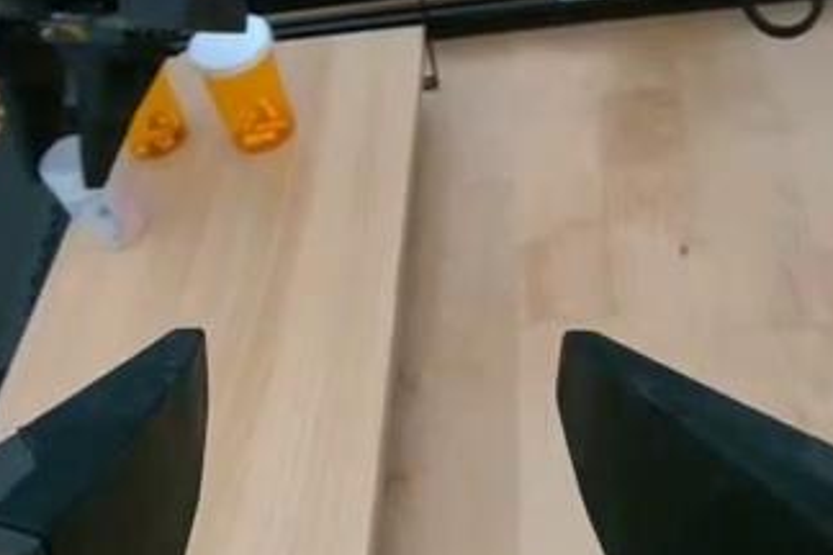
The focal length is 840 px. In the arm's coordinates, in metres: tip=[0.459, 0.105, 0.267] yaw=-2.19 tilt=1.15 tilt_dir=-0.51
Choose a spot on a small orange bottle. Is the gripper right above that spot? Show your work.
Small orange bottle: pixel (158, 132)
Spot straight below the gripper: below the picture
Offset right in the picture ≈ -0.148 m
Offset up in the picture ≈ 0.326 m
Picture right, in the arm's axes = (cos(yaw), sin(yaw)) = (cos(-2.19), sin(-2.19)) = (-0.580, -0.814)
Picture up, in the arm's axes = (-sin(yaw), cos(yaw)) = (0.814, -0.580)
Move = offset right × picture right + offset up × picture up = -0.148 × (-0.580, -0.814) + 0.326 × (0.814, -0.580) = (0.351, -0.069) m
Target = tip + move = (0.459, 0.105) + (0.351, -0.069) = (0.810, 0.036) m
Length of the move = √(0.351² + (-0.069)²) = 0.358 m
Lined up (within 0.02 m)? 0.358 ≥ 0.02, so no
